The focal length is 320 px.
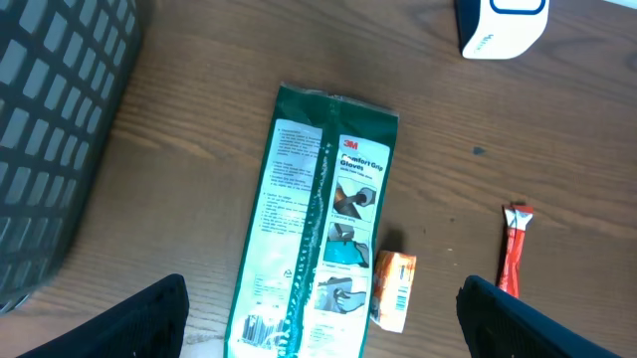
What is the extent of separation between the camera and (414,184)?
39.2 centimetres

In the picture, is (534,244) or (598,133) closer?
(534,244)

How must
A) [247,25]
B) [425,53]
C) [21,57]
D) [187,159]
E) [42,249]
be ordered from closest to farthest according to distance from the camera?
[21,57] → [42,249] → [187,159] → [247,25] → [425,53]

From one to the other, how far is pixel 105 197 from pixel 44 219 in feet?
0.27

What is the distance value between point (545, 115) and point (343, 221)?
327mm

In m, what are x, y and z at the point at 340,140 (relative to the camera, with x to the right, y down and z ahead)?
(0.021, -0.041, 0.343)

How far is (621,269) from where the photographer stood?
16.16 inches

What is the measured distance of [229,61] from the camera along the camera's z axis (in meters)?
0.39

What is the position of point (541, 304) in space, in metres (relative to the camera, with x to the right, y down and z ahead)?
(0.269, 0.153, 0.389)

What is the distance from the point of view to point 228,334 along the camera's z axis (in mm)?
306

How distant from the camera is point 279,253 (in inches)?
12.41

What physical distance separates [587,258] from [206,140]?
0.49 metres

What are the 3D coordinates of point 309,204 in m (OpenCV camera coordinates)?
(-0.012, 0.025, 0.324)

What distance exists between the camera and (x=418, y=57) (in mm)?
421

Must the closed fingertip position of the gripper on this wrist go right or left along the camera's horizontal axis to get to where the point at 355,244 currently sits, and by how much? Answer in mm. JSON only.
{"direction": "right", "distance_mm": 36}

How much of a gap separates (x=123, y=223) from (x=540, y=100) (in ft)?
1.77

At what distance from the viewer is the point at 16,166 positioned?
218 mm

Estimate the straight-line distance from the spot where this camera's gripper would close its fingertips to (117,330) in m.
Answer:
0.05

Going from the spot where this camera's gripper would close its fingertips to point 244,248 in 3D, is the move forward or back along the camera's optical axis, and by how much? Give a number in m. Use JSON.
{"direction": "forward", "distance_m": 0.225}

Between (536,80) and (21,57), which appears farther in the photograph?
(536,80)

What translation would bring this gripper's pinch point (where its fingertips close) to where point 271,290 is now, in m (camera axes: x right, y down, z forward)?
(-0.047, 0.073, 0.215)

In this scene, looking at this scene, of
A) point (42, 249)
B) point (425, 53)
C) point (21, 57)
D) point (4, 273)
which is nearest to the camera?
point (21, 57)

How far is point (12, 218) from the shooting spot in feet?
0.74

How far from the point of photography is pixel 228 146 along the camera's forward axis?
371mm

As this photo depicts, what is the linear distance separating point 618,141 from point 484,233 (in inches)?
9.68

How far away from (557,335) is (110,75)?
0.38m

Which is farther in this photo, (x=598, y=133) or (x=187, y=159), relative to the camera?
(x=598, y=133)
